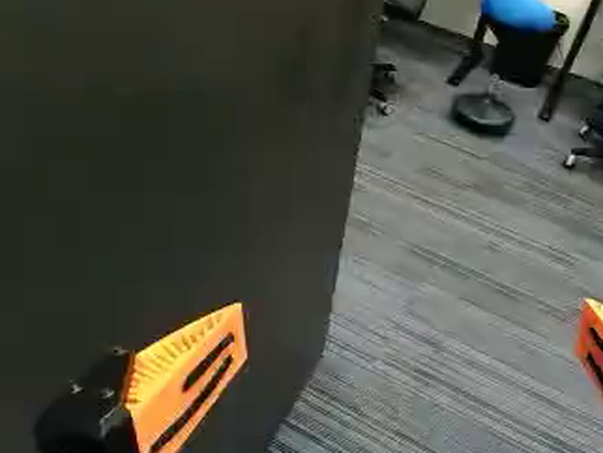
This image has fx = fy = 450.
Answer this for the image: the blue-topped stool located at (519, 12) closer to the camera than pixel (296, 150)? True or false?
False
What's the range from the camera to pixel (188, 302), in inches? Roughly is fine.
17in
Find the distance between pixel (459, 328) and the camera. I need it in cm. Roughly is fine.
121cm
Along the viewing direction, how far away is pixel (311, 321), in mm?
871mm
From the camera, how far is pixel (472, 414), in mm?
1030mm
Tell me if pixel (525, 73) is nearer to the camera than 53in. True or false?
False
